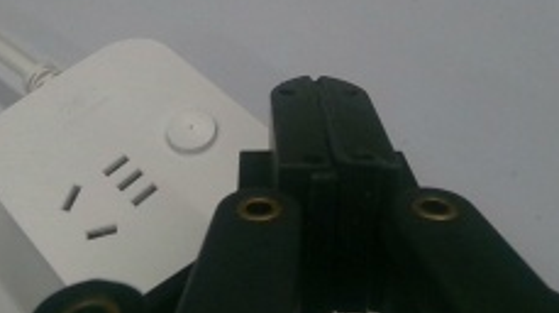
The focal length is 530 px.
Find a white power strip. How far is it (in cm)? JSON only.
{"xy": [106, 157], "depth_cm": 14.9}
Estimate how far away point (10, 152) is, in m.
0.149
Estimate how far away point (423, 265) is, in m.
0.060
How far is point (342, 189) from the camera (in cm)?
7.3
